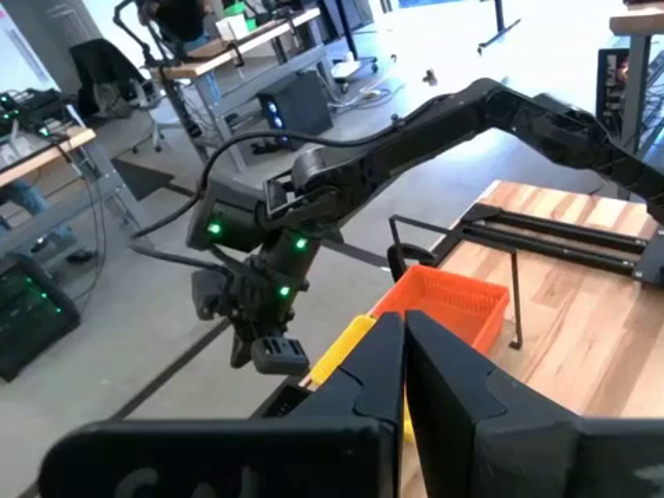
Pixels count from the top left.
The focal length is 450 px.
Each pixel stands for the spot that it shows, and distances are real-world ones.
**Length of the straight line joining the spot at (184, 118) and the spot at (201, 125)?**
approximately 0.18 metres

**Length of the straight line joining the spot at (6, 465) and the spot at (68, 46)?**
approximately 3.91 metres

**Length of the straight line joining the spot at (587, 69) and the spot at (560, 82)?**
approximately 0.25 metres

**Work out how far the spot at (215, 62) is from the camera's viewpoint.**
approximately 3.29 metres

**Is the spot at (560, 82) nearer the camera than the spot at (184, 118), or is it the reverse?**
the spot at (560, 82)

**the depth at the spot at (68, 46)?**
approximately 4.43 metres

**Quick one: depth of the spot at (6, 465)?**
approximately 2.04 metres

